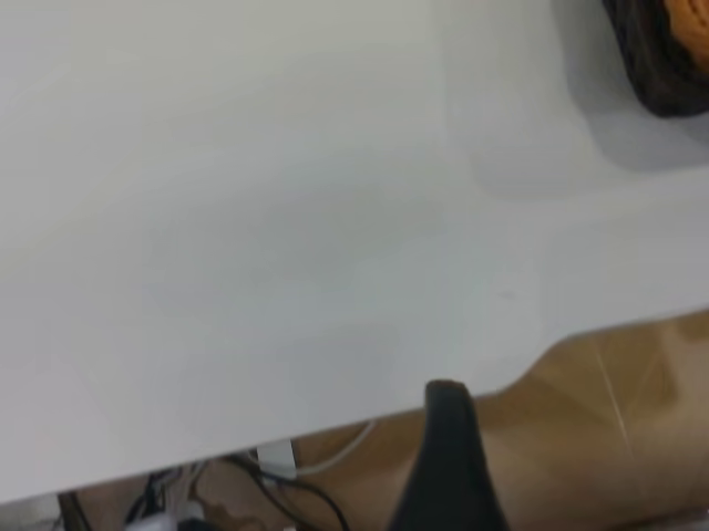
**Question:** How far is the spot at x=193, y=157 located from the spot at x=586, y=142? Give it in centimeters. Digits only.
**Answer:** 28.5

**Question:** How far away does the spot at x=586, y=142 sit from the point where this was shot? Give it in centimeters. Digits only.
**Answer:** 49.2

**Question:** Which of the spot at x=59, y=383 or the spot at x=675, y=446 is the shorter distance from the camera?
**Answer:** spot at x=59, y=383

